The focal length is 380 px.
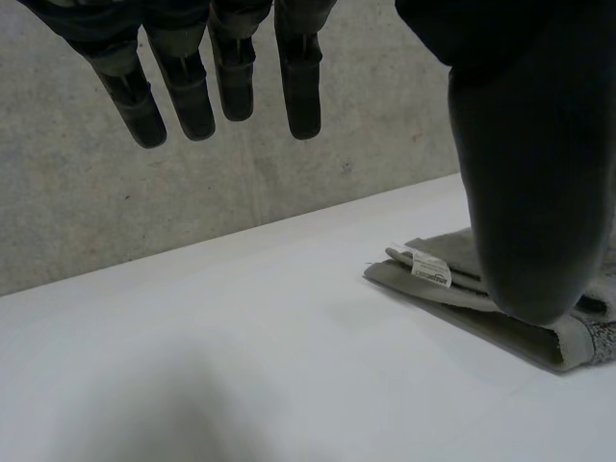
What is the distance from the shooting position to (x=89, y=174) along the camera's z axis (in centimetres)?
55.6

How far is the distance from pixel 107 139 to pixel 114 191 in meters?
0.078

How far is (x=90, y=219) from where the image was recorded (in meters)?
0.567

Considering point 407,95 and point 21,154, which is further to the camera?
point 407,95

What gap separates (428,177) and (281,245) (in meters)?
0.497

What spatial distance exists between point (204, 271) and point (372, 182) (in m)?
0.450

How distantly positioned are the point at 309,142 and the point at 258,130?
10.8 cm

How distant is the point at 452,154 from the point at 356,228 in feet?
1.560

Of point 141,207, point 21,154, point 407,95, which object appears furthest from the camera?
point 407,95

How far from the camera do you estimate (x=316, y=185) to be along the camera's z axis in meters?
0.756

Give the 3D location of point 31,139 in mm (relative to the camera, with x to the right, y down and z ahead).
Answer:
(-382, -131, 515)

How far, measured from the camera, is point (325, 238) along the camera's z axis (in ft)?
1.912

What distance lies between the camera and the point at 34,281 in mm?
542

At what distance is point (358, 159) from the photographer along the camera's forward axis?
2.620ft

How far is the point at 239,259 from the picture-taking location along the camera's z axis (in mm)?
543

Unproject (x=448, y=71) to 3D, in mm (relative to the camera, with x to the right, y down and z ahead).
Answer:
(329, -385, 889)

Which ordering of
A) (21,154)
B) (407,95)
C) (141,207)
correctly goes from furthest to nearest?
(407,95)
(141,207)
(21,154)

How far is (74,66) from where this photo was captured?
526 mm

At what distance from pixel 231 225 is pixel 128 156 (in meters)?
0.201

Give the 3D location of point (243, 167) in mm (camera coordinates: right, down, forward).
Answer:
(-116, -118, 675)

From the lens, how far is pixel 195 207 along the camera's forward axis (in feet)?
2.109

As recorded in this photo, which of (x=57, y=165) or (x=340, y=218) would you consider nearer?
(x=57, y=165)
